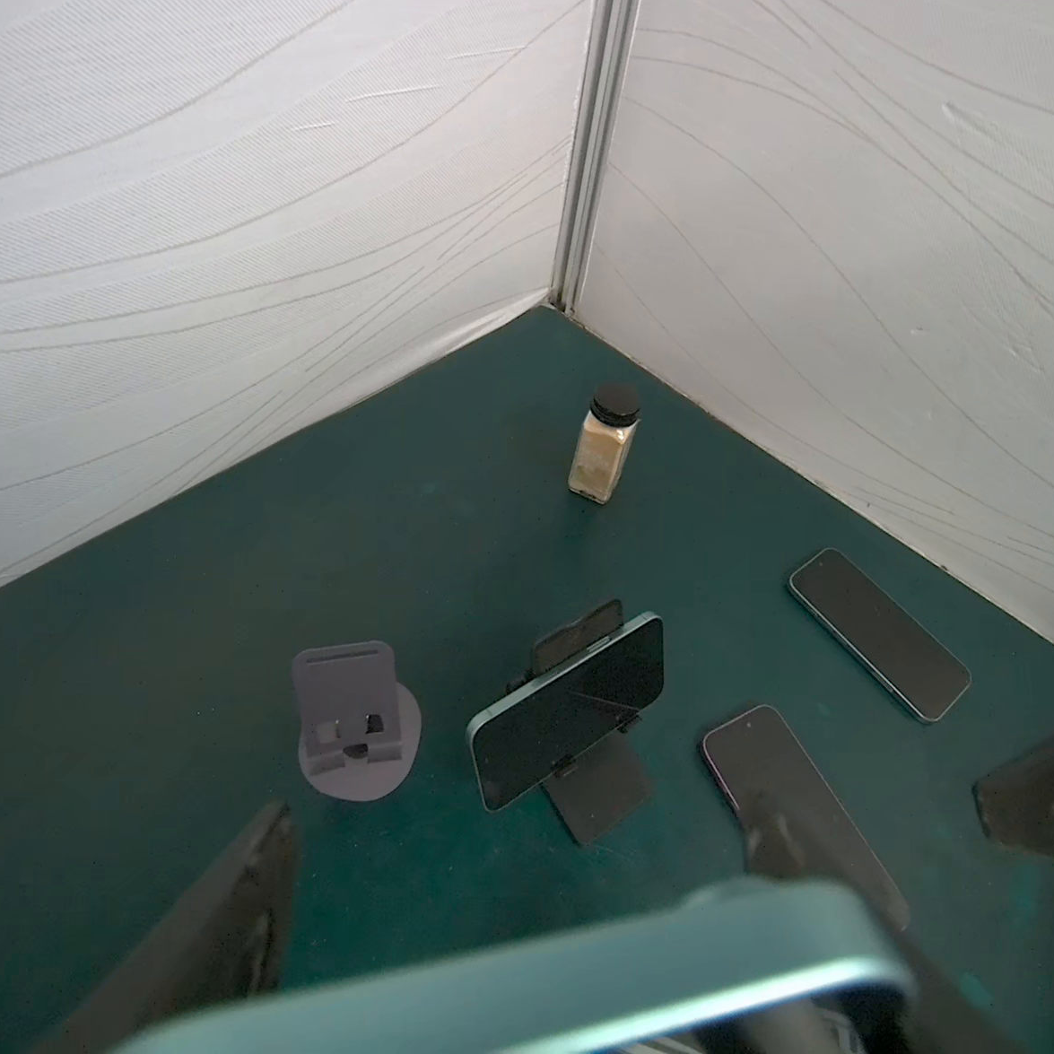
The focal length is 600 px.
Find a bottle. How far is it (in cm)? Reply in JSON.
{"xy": [614, 413], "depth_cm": 51.1}
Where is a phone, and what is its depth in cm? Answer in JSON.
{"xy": [907, 659], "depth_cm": 50.0}
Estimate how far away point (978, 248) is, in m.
0.488
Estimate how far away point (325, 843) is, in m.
0.390
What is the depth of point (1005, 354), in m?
0.508
